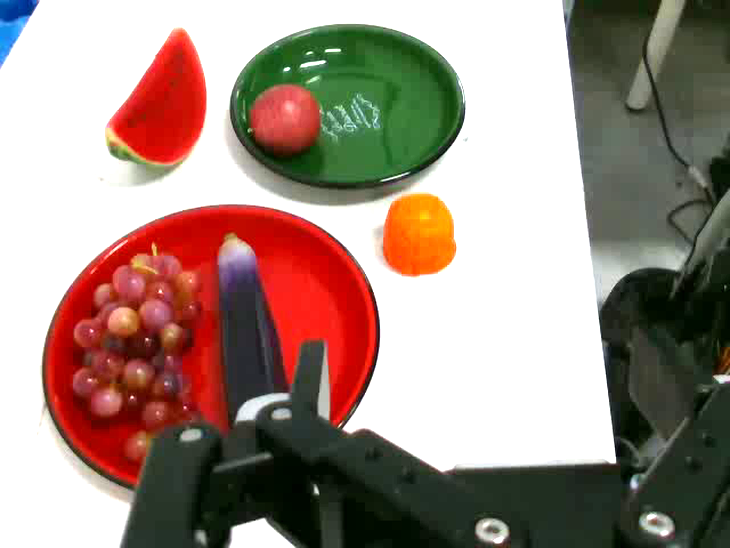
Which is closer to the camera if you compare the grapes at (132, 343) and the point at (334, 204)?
The grapes at (132, 343).
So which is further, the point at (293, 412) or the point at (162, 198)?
The point at (162, 198).
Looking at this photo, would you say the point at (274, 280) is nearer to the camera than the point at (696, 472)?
No.
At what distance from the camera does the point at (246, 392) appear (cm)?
46.4 cm.
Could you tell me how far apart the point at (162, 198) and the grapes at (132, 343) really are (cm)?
19.7 cm.
